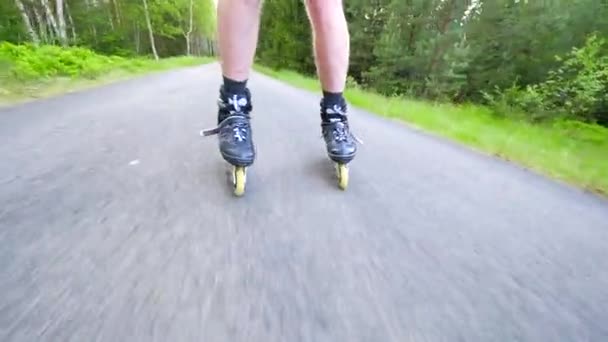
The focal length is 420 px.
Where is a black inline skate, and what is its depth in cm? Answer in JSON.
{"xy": [235, 135], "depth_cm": 125.7}
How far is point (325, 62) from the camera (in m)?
1.32
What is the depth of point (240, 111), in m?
1.29
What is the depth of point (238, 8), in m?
1.25
